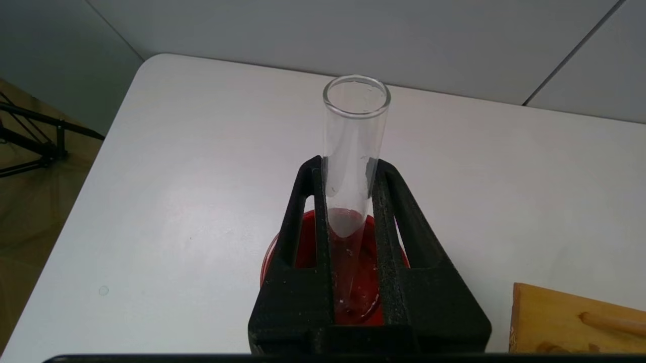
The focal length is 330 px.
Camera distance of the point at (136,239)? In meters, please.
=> 0.292 m
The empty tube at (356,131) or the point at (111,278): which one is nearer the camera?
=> the empty tube at (356,131)
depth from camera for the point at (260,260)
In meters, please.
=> 0.275 m
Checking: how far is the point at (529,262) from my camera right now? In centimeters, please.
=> 25.2 cm
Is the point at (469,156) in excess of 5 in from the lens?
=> yes
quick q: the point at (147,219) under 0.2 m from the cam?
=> no
